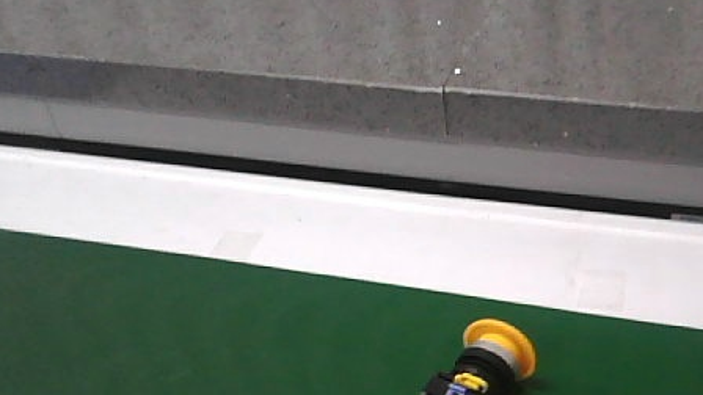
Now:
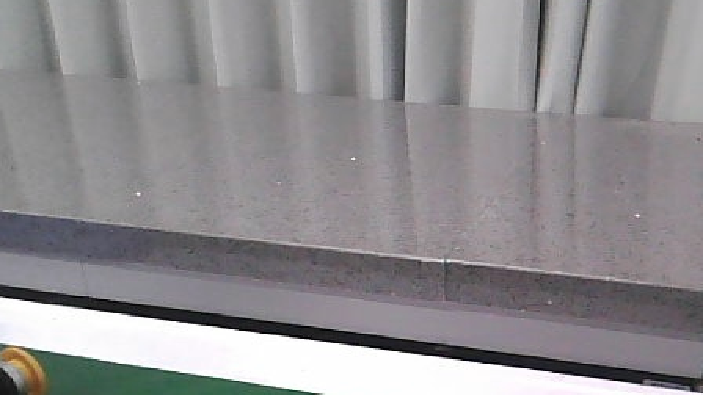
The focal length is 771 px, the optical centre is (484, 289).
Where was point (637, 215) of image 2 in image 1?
[670, 8]
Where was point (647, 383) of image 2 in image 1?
[674, 217]
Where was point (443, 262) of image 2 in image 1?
[441, 92]
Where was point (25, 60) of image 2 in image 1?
out of view
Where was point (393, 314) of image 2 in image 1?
[390, 150]
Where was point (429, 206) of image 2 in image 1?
[424, 10]
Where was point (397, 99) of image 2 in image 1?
out of view
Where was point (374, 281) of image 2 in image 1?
[365, 115]
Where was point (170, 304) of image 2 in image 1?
[147, 144]
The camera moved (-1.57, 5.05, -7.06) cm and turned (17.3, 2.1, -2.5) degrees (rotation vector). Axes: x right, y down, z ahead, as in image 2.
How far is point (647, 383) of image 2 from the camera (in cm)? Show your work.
Same point in image 1: (674, 217)
Lens distortion: small
With the camera's turn undone = (674, 217) rotated by (-17.3, -2.1, 2.5) degrees = (645, 460)
Disparity in y = 460 - 383 = 77 px
Pixels from centre = 460 - 289 = 171 px
Depth = (focal length · move down - pixels from centre · move ahead) / disparity = (771 · 5.05 - 171 · (-7.06)) / 77 = (3893.55 - (-1207.26)) / 77 = 5100.81 / 77 = 66.2 cm
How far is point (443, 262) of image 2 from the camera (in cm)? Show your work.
Same point in image 1: (441, 92)
Lens distortion: small
With the camera's turn undone = (441, 92) rotated by (-17.3, -2.1, 2.5) degrees = (417, 326)
Disparity in y = 326 - 262 = 64 px
Pixels from centre = 326 - 289 = 37 px
Depth = (focal length · move down - pixels from centre · move ahead) / disparity = (771 · 5.05 - 37 · (-7.06)) / 64 = (3893.55 - (-261.22)) / 64 = 4154.77 / 64 = 64.9 cm
